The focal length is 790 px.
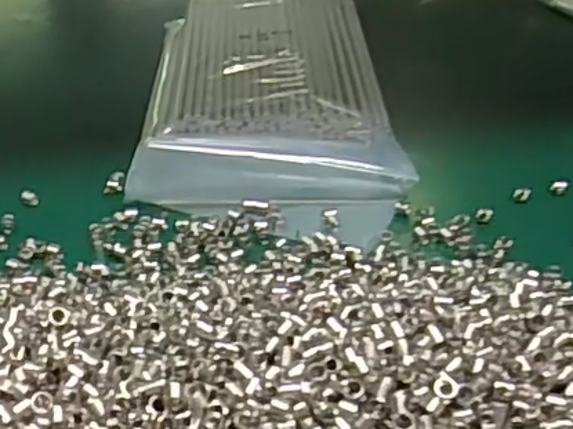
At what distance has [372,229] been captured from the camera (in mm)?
553

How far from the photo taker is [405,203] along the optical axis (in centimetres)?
58.0

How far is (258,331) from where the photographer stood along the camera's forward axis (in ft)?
1.342

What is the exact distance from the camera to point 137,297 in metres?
0.454

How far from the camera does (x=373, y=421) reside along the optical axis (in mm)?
377

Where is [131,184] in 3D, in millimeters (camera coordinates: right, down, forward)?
(-115, -23, 581)

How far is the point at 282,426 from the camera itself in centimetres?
37.1

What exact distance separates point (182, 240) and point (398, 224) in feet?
0.502

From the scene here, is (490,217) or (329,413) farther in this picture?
(490,217)

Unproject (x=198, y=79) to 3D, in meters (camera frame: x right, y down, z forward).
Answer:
(-0.076, -0.117, 0.681)

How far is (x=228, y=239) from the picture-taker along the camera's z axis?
0.541 metres

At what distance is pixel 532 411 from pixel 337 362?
3.72 inches

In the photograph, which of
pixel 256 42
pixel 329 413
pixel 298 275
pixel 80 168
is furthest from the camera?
pixel 256 42

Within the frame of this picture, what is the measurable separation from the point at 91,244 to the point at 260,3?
15.16 inches

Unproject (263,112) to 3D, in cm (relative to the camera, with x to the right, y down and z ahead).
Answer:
(-1.9, -8.2, 63.5)

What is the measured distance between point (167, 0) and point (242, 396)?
0.651 m

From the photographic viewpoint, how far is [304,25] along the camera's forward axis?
0.769m

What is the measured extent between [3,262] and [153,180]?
0.126m

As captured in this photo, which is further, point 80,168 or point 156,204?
point 80,168

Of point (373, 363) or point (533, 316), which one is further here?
point (533, 316)

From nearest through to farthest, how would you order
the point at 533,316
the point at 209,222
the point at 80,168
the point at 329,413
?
the point at 329,413 → the point at 533,316 → the point at 209,222 → the point at 80,168

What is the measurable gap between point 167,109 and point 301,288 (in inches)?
9.70

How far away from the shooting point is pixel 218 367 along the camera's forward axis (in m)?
0.388
